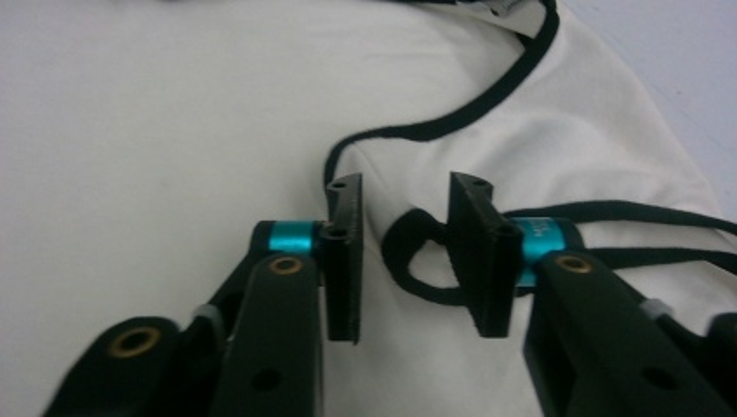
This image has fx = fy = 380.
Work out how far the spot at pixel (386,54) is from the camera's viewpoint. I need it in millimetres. 176
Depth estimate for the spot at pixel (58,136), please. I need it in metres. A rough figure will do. 0.12
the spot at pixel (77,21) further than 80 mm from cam yes
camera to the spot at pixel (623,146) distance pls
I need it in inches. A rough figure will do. 7
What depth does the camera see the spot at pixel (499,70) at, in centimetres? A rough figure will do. 19
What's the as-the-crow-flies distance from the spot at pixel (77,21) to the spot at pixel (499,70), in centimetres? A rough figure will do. 18
